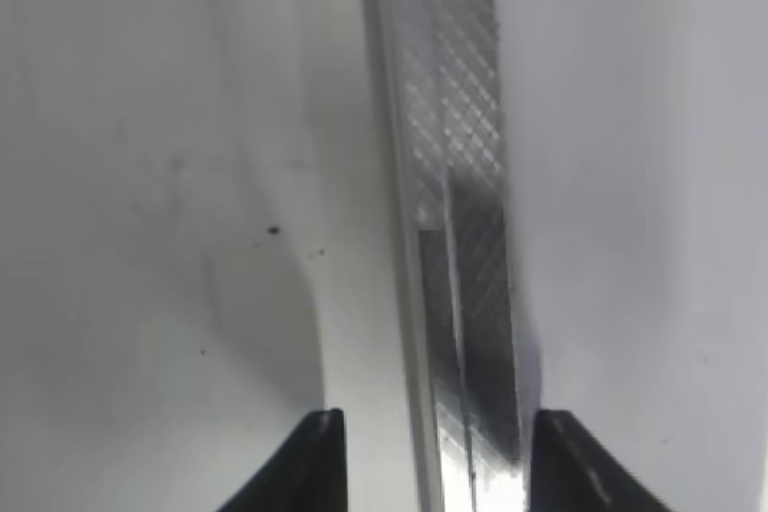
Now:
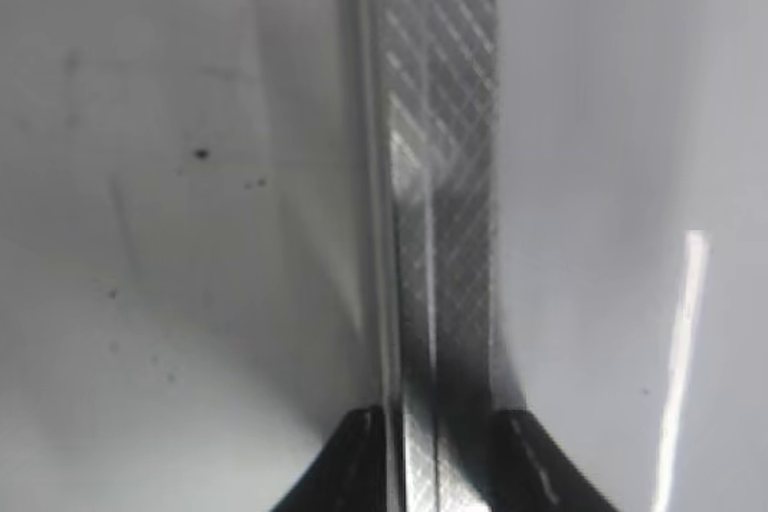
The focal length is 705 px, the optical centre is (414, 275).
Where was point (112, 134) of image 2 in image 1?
[203, 216]
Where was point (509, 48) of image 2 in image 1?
[523, 133]
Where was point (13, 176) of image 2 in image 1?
[127, 251]
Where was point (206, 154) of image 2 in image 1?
[276, 231]
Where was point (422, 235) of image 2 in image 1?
[455, 291]
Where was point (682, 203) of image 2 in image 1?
[693, 260]
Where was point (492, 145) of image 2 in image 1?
[512, 214]
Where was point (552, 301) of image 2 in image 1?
[579, 351]
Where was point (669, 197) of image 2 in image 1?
[680, 255]
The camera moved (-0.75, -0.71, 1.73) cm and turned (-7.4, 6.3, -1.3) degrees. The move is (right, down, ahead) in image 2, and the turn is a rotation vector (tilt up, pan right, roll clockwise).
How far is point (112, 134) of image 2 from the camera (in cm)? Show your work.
Match in image 1: (203, 216)
Lens distortion: small
Without the rotation = (203, 216) rotated by (7.4, -6.3, 1.3) degrees = (112, 112)
Shift in y = 112 - 134 = -22 px
Pixels from centre = 112 - 275 = -163 px
Depth = (focal length · move down - pixels from centre · move ahead) / shift = (705 · (-0.71) - (-163) · 1.73) / (-22) = (-500.55 - (-281.99)) / (-22) = -218.56 / (-22) = 9.9 cm
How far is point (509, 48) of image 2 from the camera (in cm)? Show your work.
Match in image 1: (523, 133)
Lens distortion: small
Without the rotation = (523, 133) rotated by (7.4, -6.3, 1.3) degrees = (451, 39)
Shift in x = 451 - 509 = -58 px
Pixels from centre = 451 - 414 = 37 px
Depth = (focal length · move right - pixels from centre · move ahead) / shift = (705 · (-0.75) - 37 · 1.73) / (-58) = (-528.75 - 64.01) / (-58) = -592.76 / (-58) = 10.2 cm
